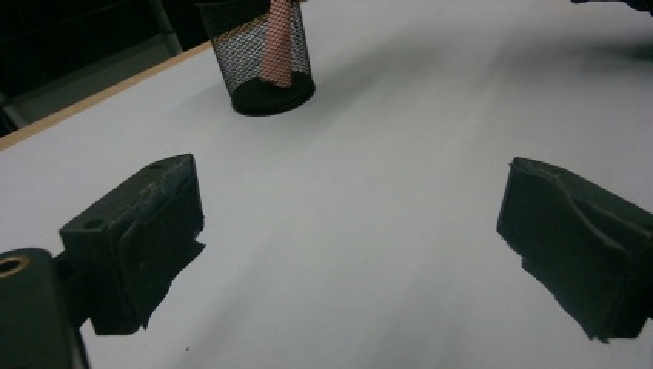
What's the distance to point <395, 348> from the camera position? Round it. 0.13m.
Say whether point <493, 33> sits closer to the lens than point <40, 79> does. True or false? True.
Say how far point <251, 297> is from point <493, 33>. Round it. 0.40m.
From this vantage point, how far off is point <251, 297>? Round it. 0.16m.
